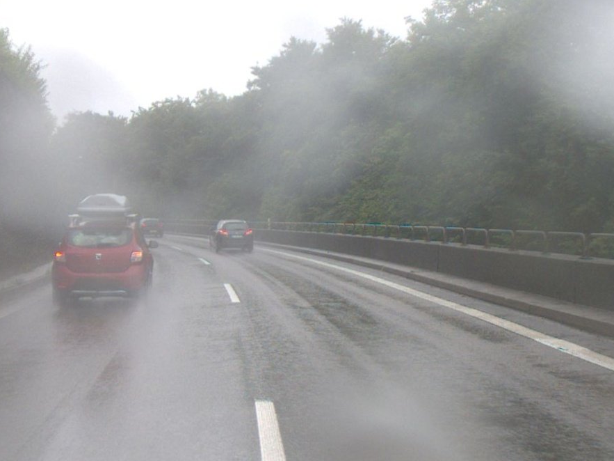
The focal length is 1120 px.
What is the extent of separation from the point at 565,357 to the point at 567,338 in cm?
168

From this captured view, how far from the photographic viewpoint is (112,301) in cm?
1851

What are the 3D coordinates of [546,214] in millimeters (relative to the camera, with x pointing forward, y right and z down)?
(41483, 8681, -544)

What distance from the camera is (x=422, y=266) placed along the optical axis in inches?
1171

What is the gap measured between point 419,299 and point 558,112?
17001mm

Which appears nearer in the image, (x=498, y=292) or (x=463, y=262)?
(x=498, y=292)

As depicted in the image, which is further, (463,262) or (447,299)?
(463,262)

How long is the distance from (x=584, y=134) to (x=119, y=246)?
64.6 ft

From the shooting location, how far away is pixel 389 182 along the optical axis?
5949cm

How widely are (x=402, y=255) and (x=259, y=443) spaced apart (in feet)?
88.4

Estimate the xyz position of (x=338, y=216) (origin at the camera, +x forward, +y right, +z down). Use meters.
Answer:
(75.66, 2.14, -0.90)

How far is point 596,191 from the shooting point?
37.9 metres

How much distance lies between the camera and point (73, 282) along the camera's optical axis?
1850 centimetres

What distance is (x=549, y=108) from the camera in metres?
38.6

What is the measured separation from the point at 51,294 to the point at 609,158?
67.1ft

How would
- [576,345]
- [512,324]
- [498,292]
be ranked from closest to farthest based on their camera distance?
[576,345] < [512,324] < [498,292]

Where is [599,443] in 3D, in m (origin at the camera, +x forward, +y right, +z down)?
(7.94, 2.01, 1.40)

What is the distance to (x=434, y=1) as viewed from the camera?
171 ft

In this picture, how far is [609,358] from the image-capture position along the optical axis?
12.8m

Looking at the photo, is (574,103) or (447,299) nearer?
(447,299)

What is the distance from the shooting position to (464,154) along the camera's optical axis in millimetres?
48389

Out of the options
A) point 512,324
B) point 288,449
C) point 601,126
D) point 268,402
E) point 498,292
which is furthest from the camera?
point 601,126

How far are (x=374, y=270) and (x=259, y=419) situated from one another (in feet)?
80.4
